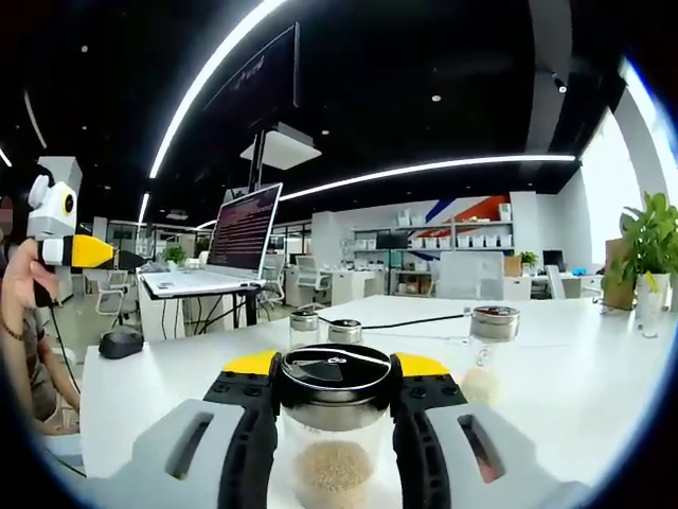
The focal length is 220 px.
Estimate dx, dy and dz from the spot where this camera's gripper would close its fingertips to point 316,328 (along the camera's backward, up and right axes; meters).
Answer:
(-0.197, -0.058, -0.043)

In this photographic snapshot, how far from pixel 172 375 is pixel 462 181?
529.2cm

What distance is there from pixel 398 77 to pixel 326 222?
4156 millimetres

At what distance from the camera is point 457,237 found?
4354 mm

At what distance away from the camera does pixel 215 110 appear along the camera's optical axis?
24.05 inches

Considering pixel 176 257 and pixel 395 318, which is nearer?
pixel 395 318

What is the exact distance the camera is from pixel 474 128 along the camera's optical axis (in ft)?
7.720

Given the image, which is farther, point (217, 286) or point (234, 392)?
point (217, 286)

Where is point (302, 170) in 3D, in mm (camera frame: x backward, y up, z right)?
(-4145, 1646, -685)

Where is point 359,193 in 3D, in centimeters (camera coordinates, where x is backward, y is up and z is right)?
(-529.8, 147.1, 54.8)

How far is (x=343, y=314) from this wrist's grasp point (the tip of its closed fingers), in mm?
604

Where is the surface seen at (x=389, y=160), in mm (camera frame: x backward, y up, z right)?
(-3691, 1674, 937)

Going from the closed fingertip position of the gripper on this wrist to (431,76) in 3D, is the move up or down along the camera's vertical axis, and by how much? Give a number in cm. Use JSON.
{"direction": "up", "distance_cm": 191.9}

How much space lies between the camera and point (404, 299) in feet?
3.317

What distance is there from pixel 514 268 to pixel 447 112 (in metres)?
2.112

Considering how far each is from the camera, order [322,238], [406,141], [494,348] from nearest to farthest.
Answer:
[494,348] < [406,141] < [322,238]

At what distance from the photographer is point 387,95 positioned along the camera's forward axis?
6.898 feet

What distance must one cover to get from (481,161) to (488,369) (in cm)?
367.2

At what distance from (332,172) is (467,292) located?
370.9 cm

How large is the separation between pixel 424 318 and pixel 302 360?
0.619 meters

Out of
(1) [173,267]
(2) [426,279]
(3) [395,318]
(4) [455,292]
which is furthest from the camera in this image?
(2) [426,279]

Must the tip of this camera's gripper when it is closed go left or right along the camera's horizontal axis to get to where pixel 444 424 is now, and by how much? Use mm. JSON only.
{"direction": "right", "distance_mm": 19}

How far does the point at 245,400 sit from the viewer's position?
61mm

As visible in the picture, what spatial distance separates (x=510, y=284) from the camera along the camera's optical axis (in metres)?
1.988

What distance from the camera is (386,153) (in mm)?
3450

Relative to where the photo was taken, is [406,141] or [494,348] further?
[406,141]

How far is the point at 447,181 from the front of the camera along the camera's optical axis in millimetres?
4384
